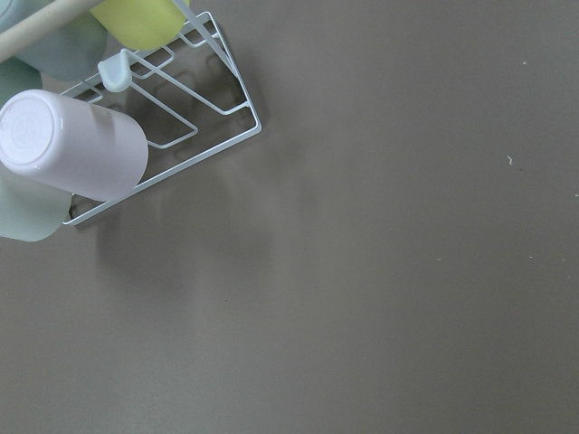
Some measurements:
Where along the depth axis is the surface at <165, 356>, counting from the camera (cm)? Just the number.

41.5

how far away is the surface at <165, 356> from the surface at <276, 127>
Report lengths in cm. Just the number.

25.0

What is the distance between the camera and the surface at <435, 70> (cm)? Just the number.

38.3

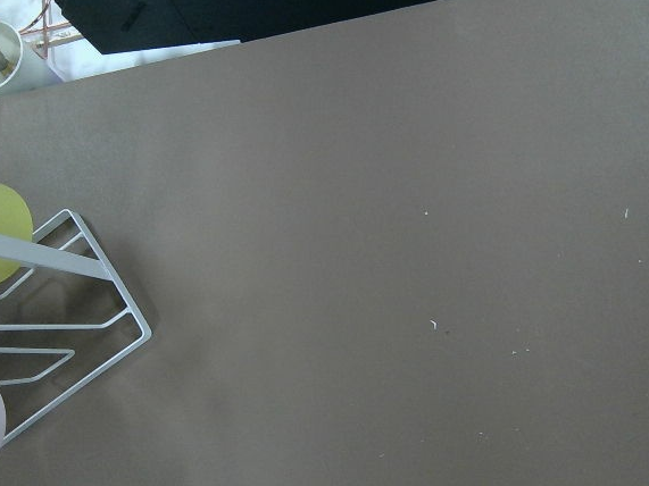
Where along the depth axis is the surface at <38, 269>, counting from the camera (cm)? Just the number.

44.8

how far away is the surface at <233, 237> from the surface at <144, 350>
Report lengths in cm. Just the number.

11.7

What is the distance between the camera and the surface at <215, 466> (cm)? Just the number.

40.4

